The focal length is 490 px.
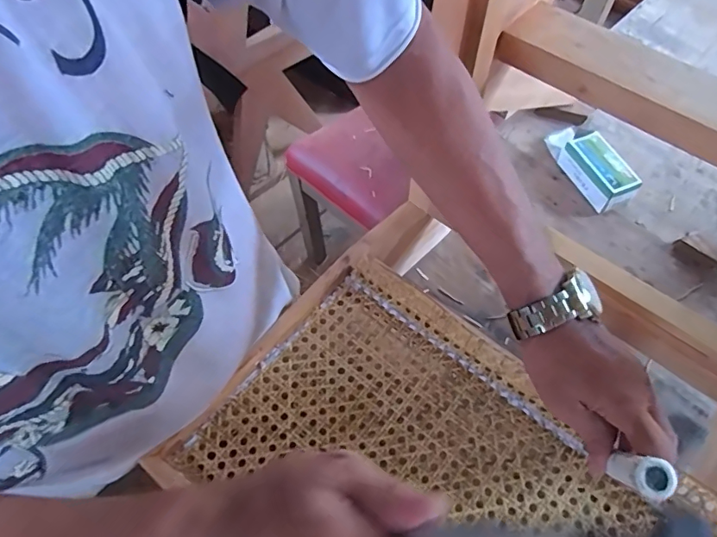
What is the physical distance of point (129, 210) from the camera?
241 millimetres

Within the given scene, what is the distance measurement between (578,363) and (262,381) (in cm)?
32.5

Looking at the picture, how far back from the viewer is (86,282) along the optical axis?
0.824 feet

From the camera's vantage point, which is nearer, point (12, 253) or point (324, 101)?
point (12, 253)

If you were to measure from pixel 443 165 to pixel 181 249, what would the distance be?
18.5 centimetres

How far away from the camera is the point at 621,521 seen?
1.328ft

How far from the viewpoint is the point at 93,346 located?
0.873 ft

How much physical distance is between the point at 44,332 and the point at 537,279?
0.956 feet

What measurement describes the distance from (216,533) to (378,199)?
35.09 inches

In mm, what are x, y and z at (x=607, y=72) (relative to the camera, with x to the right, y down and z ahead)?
(241, -189, 445)

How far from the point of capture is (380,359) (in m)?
0.52

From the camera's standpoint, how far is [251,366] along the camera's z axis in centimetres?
53.3

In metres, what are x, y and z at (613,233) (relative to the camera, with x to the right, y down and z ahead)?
(0.414, -0.058, 0.744)

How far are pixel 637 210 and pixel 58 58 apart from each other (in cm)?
81.3

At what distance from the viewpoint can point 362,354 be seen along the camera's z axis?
52.3cm

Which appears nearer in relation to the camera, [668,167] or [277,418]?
[277,418]

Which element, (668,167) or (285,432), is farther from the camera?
(668,167)

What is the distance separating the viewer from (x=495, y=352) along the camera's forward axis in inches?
18.70

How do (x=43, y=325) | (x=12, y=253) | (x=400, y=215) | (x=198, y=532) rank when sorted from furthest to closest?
(x=400, y=215) > (x=198, y=532) > (x=43, y=325) > (x=12, y=253)

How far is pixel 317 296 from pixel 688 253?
57.6 centimetres

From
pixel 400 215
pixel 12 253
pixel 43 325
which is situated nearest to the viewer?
pixel 12 253

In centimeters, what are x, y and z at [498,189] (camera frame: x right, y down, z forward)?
(10.3, -5.8, 34.6)

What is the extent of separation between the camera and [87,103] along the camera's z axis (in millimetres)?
206
